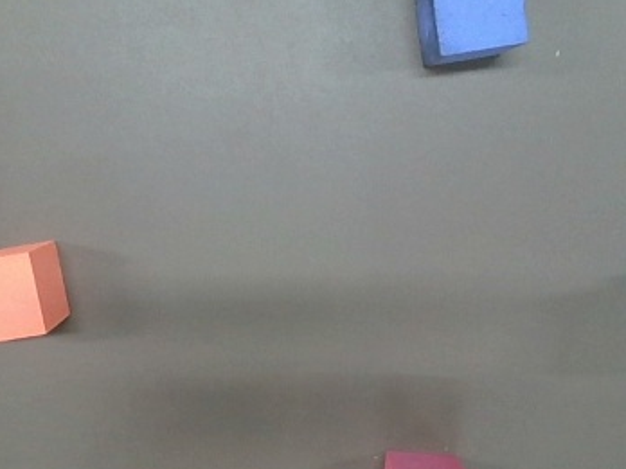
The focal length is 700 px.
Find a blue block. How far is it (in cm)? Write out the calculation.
Location: (470, 0)
Endpoints: (417, 17), (523, 0)
Apparent size = √((523 - 417)² + (17 - 0)²) = 107 px
Real size ≈ 7.2 cm
Depth = focal length · real size / apparent size = 700 · 7.2 / 107 = 47.1 cm
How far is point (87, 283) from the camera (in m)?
0.564
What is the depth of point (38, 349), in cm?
57.6
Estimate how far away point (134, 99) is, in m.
0.537
